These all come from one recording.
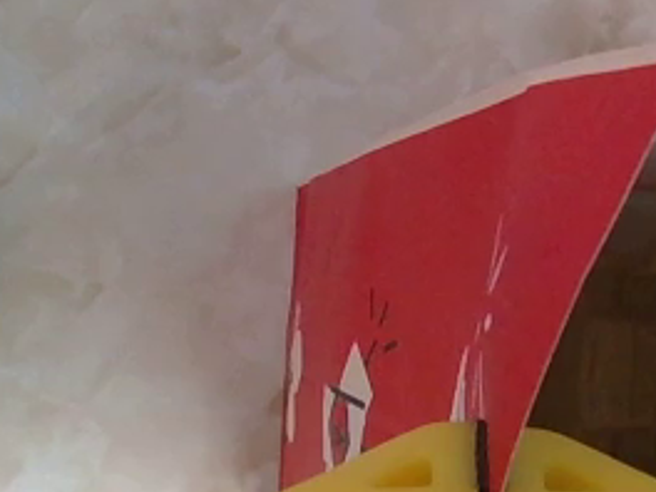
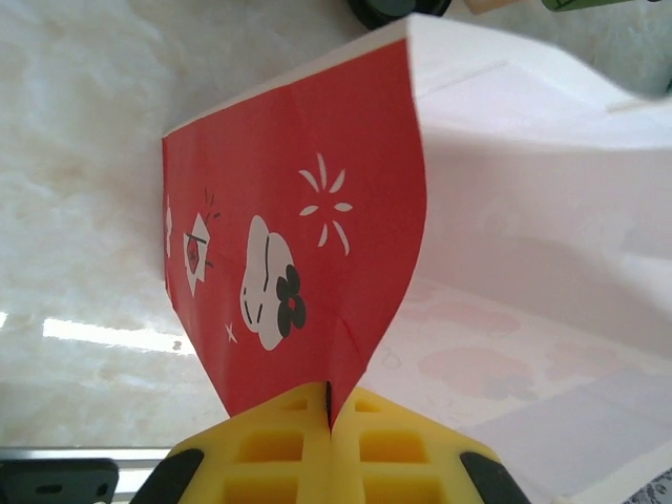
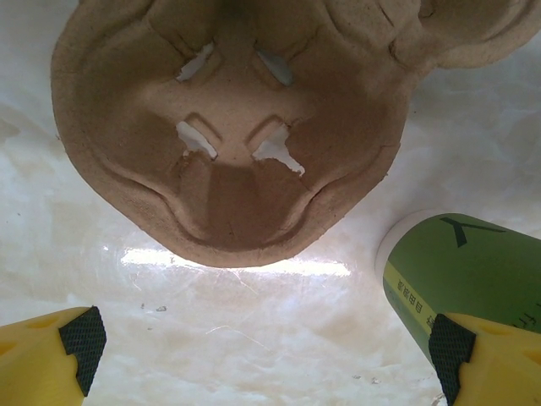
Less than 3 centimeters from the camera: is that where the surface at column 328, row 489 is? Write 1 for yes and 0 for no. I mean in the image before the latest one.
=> 0
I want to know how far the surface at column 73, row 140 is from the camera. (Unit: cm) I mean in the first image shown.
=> Around 32.2 centimeters.
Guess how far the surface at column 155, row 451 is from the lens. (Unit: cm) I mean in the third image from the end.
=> The surface at column 155, row 451 sits about 32.6 centimeters away.
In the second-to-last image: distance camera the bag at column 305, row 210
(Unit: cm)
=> That's 9.8 centimeters.
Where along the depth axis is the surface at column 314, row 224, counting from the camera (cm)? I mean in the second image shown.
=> 9.4 centimeters or so.
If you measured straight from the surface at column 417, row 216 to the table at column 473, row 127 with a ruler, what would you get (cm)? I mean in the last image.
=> Roughly 5.5 centimeters.
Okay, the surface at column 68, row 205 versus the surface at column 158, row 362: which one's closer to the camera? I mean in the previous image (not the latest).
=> I'd say the surface at column 68, row 205.
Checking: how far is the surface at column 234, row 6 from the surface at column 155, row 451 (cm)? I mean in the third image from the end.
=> I get 14.5 centimeters.
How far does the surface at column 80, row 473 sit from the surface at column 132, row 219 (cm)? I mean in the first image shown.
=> That's roughly 7.8 centimeters.
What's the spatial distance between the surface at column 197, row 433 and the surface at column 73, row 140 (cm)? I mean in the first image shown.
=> That's roughly 10.0 centimeters.
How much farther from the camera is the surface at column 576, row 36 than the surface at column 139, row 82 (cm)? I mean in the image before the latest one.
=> The surface at column 576, row 36 is 19.6 centimeters farther back.
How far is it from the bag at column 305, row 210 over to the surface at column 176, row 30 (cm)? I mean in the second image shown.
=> 24.2 centimeters
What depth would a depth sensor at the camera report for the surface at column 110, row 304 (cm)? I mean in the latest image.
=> Depth: 17.1 centimeters.
